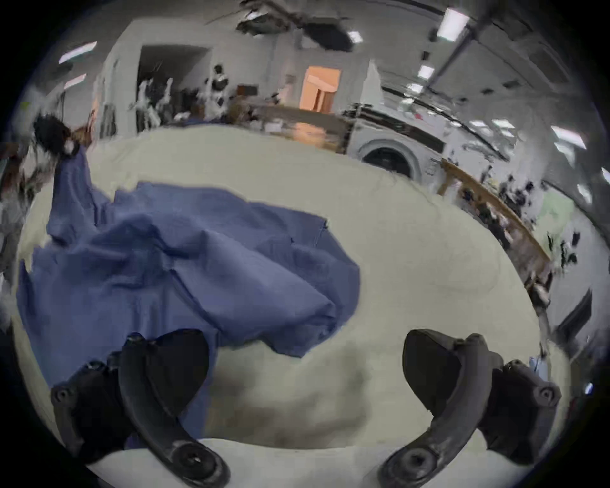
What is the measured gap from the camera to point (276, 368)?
4.32 inches

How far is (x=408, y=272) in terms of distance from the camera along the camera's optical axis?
0.707 feet

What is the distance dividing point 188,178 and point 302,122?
124.5cm

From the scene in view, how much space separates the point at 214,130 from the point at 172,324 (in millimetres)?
914

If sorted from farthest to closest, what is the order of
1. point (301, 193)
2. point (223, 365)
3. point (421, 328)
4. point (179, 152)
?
point (179, 152) > point (301, 193) > point (421, 328) > point (223, 365)

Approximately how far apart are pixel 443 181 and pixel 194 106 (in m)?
5.117

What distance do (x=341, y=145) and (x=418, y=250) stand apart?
4.474 ft

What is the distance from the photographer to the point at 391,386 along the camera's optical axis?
107 mm

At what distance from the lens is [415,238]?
28.5 cm

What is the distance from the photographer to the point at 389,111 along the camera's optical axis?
0.813m

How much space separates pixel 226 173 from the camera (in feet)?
1.073

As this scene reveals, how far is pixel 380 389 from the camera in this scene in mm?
105

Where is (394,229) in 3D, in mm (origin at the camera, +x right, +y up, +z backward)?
(155, 26, -289)

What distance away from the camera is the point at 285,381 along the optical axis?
104mm

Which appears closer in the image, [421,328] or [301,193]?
[421,328]

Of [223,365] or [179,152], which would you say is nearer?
[223,365]

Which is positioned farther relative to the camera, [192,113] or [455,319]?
[192,113]

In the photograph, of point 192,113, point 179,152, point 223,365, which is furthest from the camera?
point 192,113

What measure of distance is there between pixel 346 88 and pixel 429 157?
5.400 metres

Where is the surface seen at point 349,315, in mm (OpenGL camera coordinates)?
(41, -65, -155)

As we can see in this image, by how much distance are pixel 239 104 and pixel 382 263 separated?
487.6 centimetres

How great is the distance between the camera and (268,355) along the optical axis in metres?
0.116

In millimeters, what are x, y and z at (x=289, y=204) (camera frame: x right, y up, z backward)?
(-23, 62, -277)
